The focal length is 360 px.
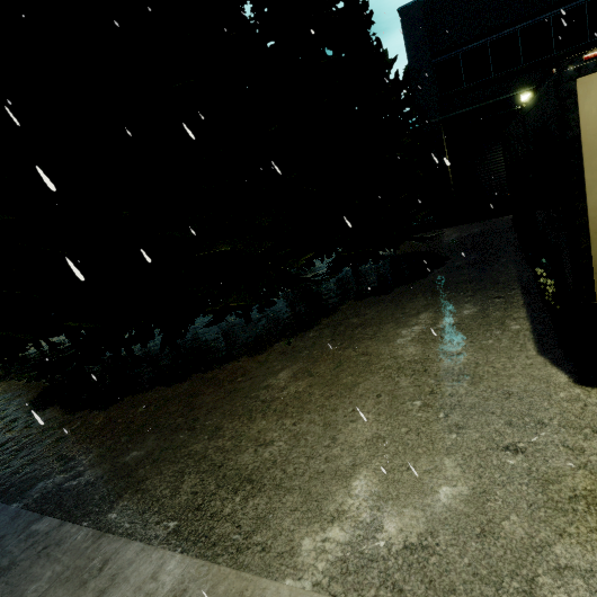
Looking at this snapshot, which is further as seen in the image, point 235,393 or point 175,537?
point 235,393

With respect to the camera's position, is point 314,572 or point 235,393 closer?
point 314,572

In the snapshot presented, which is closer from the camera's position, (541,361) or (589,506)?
(589,506)

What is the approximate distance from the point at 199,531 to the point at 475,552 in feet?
8.97

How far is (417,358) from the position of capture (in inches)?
240

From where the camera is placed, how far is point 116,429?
686cm

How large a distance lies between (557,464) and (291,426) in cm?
324

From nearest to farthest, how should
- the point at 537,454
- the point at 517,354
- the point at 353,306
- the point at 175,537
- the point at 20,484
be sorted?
the point at 537,454 → the point at 175,537 → the point at 517,354 → the point at 20,484 → the point at 353,306

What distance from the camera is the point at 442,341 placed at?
6404 mm

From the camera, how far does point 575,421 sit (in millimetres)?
3782

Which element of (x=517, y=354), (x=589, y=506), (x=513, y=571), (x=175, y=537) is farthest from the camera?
(x=517, y=354)

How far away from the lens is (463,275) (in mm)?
9715

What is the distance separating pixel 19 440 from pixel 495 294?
10.4 meters

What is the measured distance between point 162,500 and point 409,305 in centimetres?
638

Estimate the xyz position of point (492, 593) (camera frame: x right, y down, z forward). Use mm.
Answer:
(1405, 2119, 2573)

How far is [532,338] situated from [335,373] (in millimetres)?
3290

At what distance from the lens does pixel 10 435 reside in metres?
8.06

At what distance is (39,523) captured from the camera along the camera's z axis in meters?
4.67

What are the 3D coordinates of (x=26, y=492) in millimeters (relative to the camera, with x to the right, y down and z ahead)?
(-4038, 2901, 5720)

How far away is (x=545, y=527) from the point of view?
287cm

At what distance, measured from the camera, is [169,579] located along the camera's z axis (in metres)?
3.34

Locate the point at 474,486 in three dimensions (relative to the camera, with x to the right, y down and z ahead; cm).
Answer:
(171, 181, 343)

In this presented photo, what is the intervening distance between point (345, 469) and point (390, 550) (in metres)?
1.10
